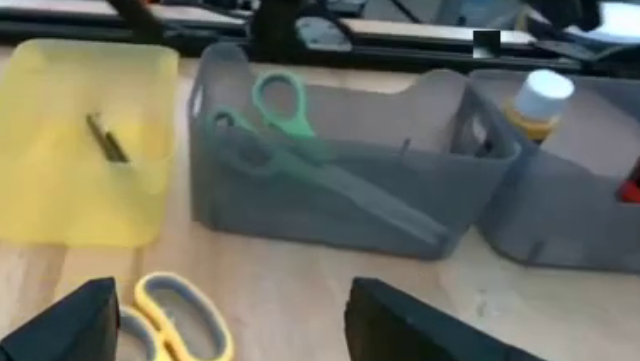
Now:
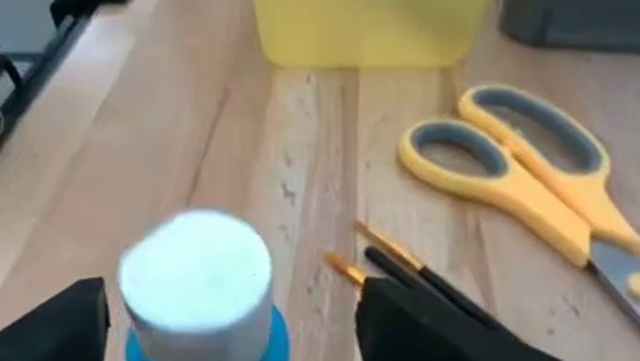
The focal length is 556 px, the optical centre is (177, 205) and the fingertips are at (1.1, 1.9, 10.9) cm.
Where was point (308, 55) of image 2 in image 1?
[24, 232]
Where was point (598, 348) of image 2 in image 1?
out of view
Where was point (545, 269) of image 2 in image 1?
out of view
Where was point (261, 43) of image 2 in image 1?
out of view
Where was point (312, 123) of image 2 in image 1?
[12, 304]
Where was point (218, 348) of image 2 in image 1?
out of view
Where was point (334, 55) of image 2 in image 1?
[46, 233]
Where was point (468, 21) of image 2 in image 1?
[155, 212]
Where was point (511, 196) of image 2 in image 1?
out of view
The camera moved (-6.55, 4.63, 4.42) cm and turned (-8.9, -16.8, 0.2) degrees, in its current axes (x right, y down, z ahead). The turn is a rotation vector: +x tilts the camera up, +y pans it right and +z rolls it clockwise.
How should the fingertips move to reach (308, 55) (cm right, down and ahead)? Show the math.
In image 1: (24, 232)
Lens distortion: small
With the camera's turn undone = (24, 232) rotated by (8.9, 16.8, -0.2) degrees = (191, 146)
Shift in x = 191 − 308 = -117 px
Pixels from centre = 191 − 177 = 14 px
Depth = (focal length × move right − pixels from centre × move ahead) ÷ shift = (556 × (-6.55) − 14 × 4.42) ÷ (-117) = (-3641.8 − 61.88) ÷ (-117) = -3703.68 ÷ (-117) = 31.7 cm
Right of the camera = (x − centre x) × depth ÷ focal length = (308 − 177) × 31.7 ÷ 556 = 7.5 cm
Down from the camera = (y − centre y) × depth ÷ focal length = (55 − 205) × 31.7 ÷ 556 = -8.6 cm
Offset = (right, down, depth) − fingertips = (7.5, -8.6, 31.7) − (1.1, 1.9, 10.9) = (6.4, -10.5, 20.8) cm
If I closed now, would that point be between the fingertips? no
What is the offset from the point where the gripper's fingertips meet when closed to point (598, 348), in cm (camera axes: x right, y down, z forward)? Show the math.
In image 1: out of view, so can't triangulate
Estimated depth ≈ 17.6 cm
Right of the camera ≈ 13.5 cm
Down from the camera ≈ 4.6 cm
Offset = (right, down, depth) − fingertips = (13.5, 4.6, 17.6) − (1.1, 1.9, 10.9) = (12.4, 2.7, 6.7) cm
If I closed now, would that point be between the fingertips? no
